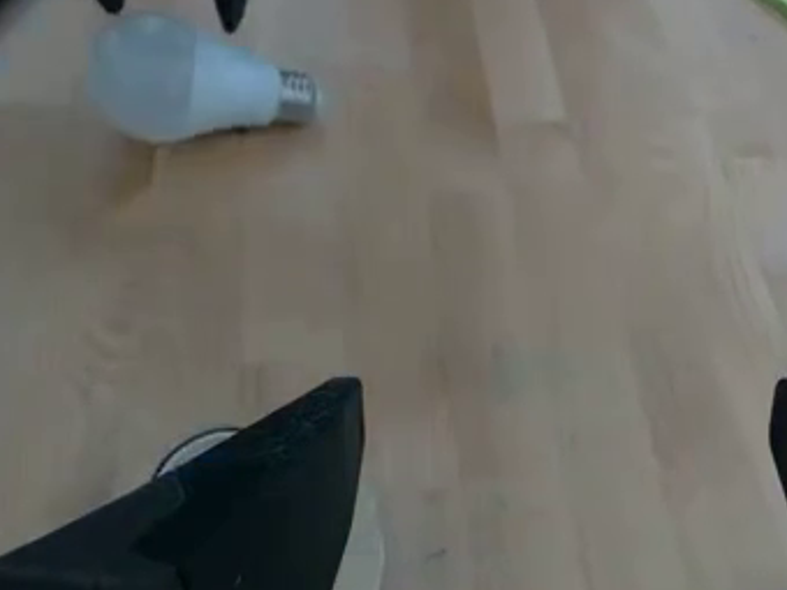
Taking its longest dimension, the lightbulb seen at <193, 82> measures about 8.4 cm.
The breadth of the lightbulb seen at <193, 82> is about 5.0 cm.
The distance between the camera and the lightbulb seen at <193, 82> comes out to 32.1 cm.
